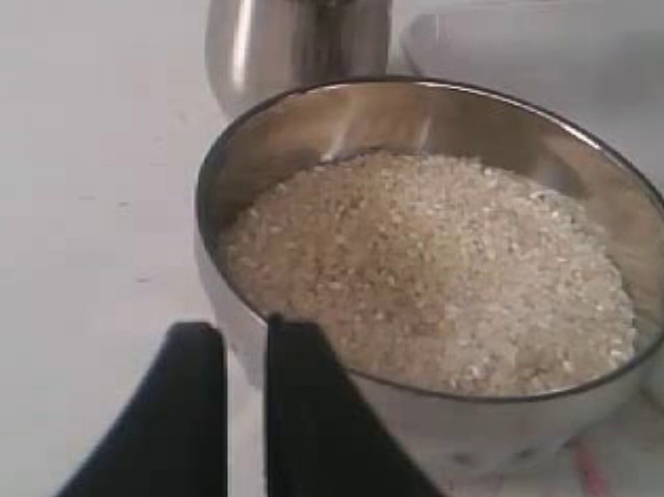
measured depth of the spot at (254, 451) (centimetres): 35
the steel cup observed depth (centimetres): 43
lens-to-spot at (578, 420) distance (centimetres): 31
steel bowl position in the image: (443, 112)
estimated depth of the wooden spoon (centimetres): can't see any wooden spoon
